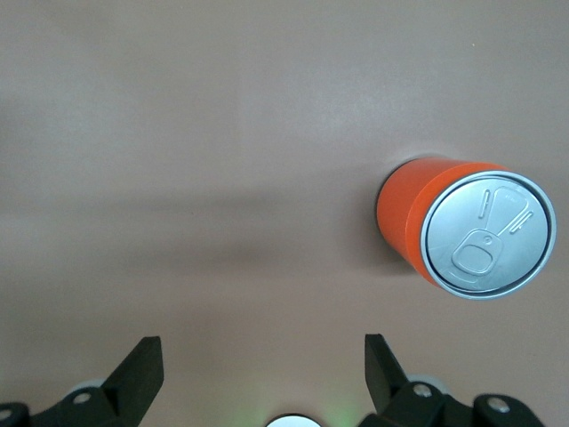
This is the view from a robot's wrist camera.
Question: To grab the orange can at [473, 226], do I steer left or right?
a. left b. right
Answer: b

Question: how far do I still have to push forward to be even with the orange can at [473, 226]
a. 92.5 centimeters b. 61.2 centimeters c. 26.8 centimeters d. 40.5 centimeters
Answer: c

